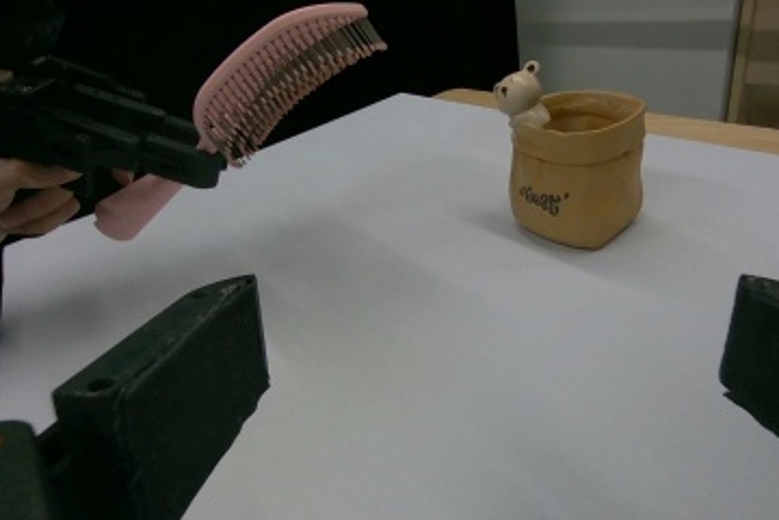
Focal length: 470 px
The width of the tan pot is 7.5 cm.
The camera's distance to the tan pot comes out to 25.9 cm.
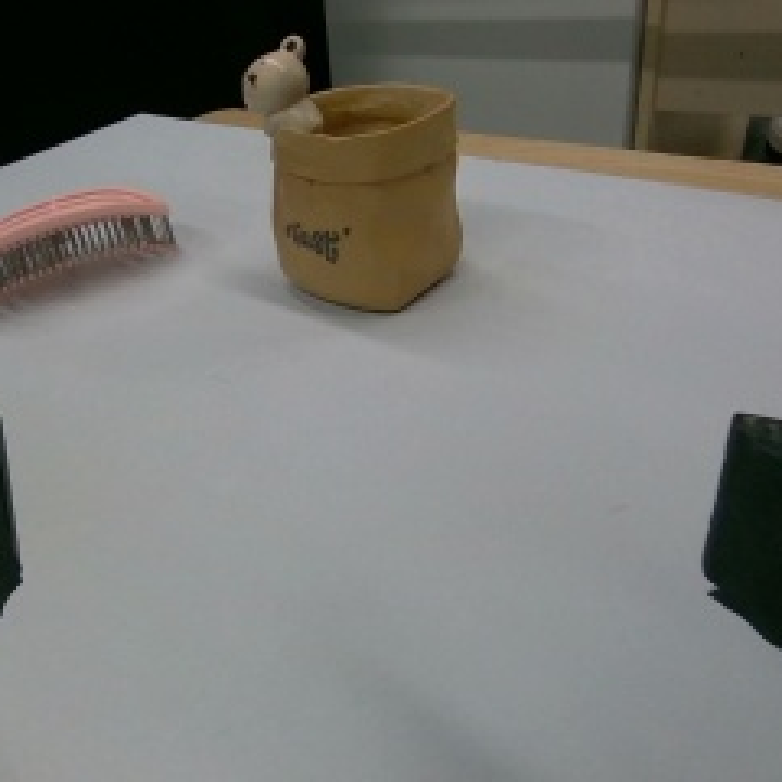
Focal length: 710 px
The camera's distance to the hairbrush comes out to 39.7 cm.
